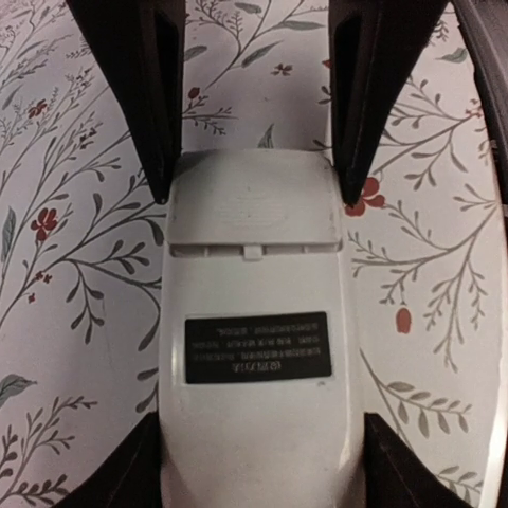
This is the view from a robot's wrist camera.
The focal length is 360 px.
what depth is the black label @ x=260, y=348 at It's roughly 8.7 cm from the lens.
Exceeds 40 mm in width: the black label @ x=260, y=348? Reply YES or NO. NO.
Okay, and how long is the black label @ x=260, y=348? 3.6 cm or so.
